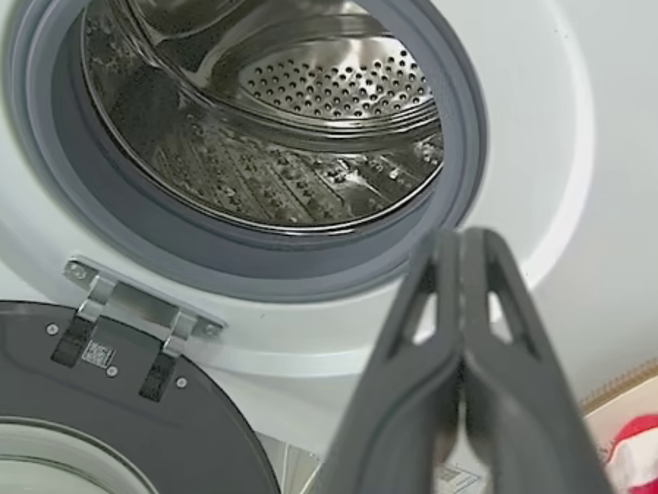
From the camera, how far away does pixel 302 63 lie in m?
0.907

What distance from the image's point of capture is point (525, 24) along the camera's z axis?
1.440 ft

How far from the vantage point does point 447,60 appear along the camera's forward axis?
18.32 inches

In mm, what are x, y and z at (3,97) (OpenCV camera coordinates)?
(-230, -108, 549)

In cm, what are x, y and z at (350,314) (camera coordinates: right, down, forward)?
(2.0, 6.0, 65.8)

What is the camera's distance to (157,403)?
63.7 cm

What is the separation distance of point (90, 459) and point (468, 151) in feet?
1.237

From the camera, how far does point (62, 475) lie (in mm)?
585

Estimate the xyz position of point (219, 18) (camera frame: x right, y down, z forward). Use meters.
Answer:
(-0.132, -0.278, 0.888)

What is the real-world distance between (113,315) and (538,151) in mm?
387

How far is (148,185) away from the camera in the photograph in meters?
0.661

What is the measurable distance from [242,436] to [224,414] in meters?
0.025

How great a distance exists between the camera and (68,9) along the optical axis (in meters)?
0.482

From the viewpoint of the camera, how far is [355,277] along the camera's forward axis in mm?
632

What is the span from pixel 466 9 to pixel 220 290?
1.118 feet

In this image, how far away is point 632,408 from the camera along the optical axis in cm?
56.3

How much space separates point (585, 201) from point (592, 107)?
81mm
